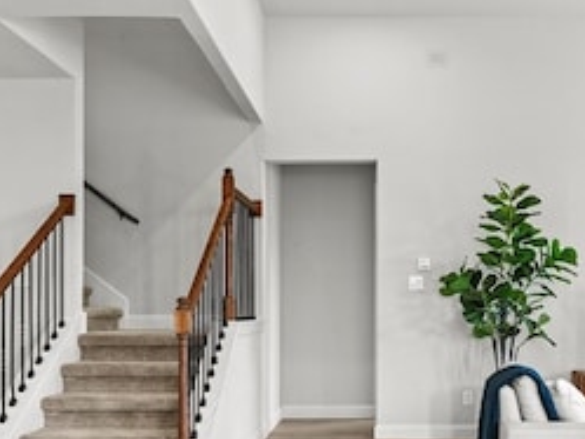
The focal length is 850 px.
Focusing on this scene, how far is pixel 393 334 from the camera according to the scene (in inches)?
287

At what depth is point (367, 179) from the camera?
861cm

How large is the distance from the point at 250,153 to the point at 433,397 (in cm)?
266

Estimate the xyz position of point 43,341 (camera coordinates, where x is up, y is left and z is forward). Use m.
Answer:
(-0.85, 1.70, 5.96)

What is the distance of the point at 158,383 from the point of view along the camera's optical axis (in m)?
5.70

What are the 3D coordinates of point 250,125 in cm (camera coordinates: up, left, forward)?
(80, 35, 761)

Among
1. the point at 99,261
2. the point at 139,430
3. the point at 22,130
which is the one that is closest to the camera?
the point at 139,430

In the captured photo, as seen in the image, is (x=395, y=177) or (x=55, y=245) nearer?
(x=55, y=245)

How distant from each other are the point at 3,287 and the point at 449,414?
12.6 feet

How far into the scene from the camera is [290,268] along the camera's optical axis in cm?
867

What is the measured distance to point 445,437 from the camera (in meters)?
7.14

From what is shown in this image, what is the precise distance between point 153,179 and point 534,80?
3.45 metres

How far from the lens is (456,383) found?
23.6 feet

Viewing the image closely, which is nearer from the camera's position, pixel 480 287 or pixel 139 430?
pixel 139 430

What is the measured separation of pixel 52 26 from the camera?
587 centimetres

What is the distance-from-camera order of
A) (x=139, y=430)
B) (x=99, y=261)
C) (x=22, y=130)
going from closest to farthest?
(x=139, y=430)
(x=22, y=130)
(x=99, y=261)

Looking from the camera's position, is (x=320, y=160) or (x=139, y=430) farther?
(x=320, y=160)

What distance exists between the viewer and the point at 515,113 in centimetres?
741

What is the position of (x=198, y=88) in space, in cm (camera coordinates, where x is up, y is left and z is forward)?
(112, 80, 766)

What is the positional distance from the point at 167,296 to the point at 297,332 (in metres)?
1.58

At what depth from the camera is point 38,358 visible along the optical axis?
577 cm

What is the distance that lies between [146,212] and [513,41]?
3.55 m

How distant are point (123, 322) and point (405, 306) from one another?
2488 millimetres
